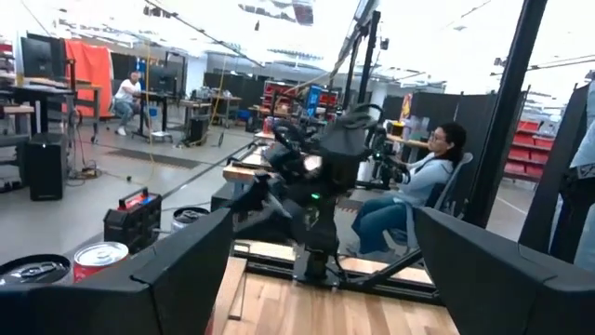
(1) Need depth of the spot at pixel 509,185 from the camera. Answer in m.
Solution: The camera is 5.31m from the spot at pixel 509,185.
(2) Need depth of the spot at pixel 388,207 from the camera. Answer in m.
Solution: The camera is 1.99m from the spot at pixel 388,207.
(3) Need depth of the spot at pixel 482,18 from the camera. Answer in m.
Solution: The camera is 4.28m from the spot at pixel 482,18.
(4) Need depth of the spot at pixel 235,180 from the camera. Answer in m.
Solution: The camera is 1.90m from the spot at pixel 235,180.
